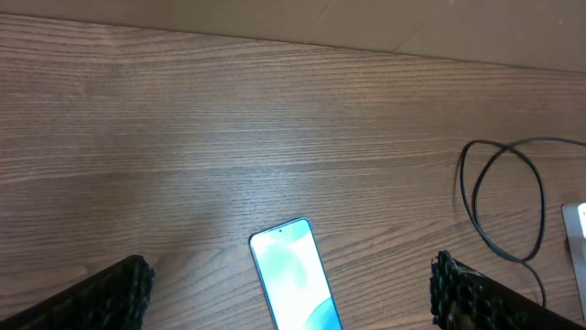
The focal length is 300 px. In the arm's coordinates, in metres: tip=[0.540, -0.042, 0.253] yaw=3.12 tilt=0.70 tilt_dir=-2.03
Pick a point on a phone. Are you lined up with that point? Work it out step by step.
Phone: pixel (291, 273)
Going straight down, the gripper lands at: (214, 230)
Error right in the picture ≈ 0.089 m
Error up in the picture ≈ -0.048 m
Picture right, in the arm's axes = (cos(yaw), sin(yaw)) = (cos(3.12), sin(3.12)) = (-1.000, 0.022)
Picture up, in the arm's axes = (-sin(yaw), cos(yaw)) = (-0.022, -1.000)
Move = error right · picture right + error up · picture up = 0.089 · (-1.000, 0.022) + (-0.048) · (-0.022, -1.000) = (-0.088, 0.050) m
Goal = tip + move = (0.540, -0.042) + (-0.088, 0.050) = (0.452, 0.008) m
Length of the move = √((-0.088)² + 0.050²) = 0.101 m
Lined up (within 0.02 m)? 0.101 ≥ 0.02, so no
